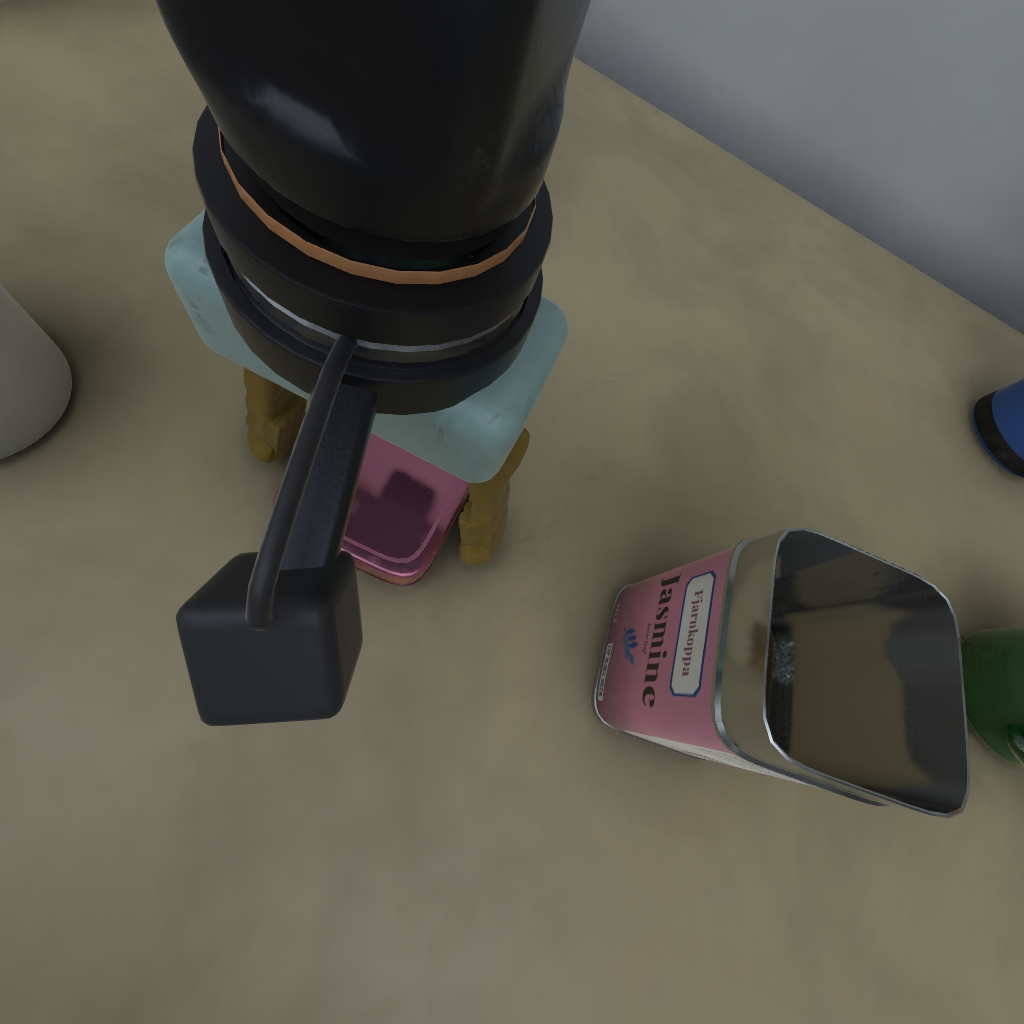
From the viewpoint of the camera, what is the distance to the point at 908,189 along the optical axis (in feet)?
1.380

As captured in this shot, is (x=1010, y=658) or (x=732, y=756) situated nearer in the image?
(x=732, y=756)

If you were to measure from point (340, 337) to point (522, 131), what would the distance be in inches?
1.64

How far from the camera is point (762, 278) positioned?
0.376 m

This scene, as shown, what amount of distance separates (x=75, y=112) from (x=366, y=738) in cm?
37.6

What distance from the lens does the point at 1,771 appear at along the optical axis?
0.552 ft

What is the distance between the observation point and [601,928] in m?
0.201

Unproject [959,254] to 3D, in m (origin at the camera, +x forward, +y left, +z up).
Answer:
(0.446, -0.427, 0.245)

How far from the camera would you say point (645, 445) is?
0.955 ft

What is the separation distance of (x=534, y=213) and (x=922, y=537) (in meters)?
0.376

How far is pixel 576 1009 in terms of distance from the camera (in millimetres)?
189

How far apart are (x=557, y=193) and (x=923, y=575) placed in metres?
0.372

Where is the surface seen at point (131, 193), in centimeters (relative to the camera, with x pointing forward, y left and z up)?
(25.6, 20.8, 17.4)

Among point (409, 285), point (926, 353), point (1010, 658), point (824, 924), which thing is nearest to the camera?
point (409, 285)

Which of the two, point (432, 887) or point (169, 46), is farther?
point (169, 46)

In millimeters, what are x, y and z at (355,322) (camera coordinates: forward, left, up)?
(78, 26, 32)

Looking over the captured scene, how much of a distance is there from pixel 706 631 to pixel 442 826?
5.42 inches

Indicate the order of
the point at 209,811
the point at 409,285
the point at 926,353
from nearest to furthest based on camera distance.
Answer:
the point at 409,285 < the point at 209,811 < the point at 926,353

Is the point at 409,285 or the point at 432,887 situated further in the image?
the point at 432,887

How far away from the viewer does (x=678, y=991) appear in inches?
7.90

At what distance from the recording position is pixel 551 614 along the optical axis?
240 mm

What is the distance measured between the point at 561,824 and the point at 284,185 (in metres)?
0.241

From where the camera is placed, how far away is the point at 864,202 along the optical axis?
1.446ft
